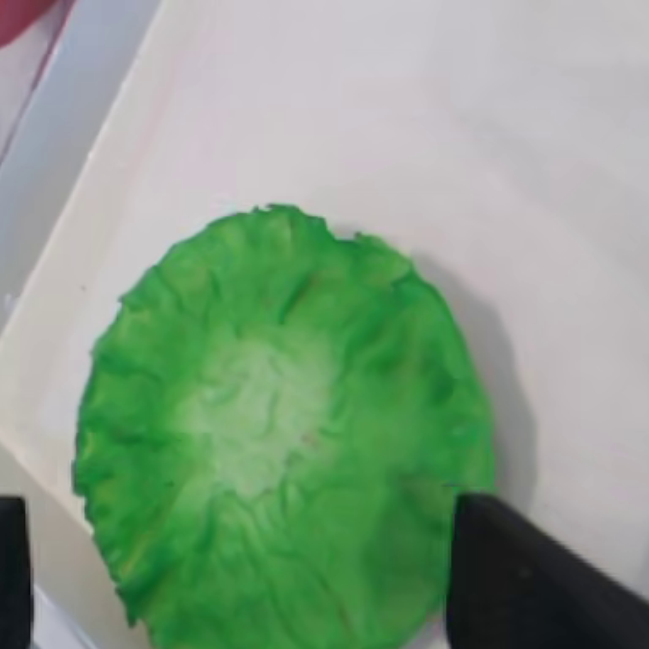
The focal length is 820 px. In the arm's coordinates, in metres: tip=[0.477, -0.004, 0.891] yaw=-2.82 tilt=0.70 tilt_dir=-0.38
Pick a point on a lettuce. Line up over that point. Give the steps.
Lettuce: pixel (279, 440)
Where the gripper would land: (414, 507)
Gap right in the picture ≈ -0.032 m
Gap up in the picture ≈ 0.015 m
Picture right, in the arm's axes = (cos(yaw), sin(yaw)) = (cos(-2.82), sin(-2.82)) = (-0.949, -0.316)
Picture up, in the arm's axes = (-sin(yaw), cos(yaw)) = (0.316, -0.949)
Move = gap right * picture right + gap up * picture up = -0.032 * (-0.949, -0.316) + 0.015 * (0.316, -0.949) = (0.035, -0.004) m
New position = tip + move = (0.477, -0.004) + (0.035, -0.004) = (0.512, -0.008) m
Length of the move = sqrt(0.035^2 + (-0.004)^2) = 0.035 m
Lined up before moving (within 0.02 m)? 0.035 >= 0.02, so no
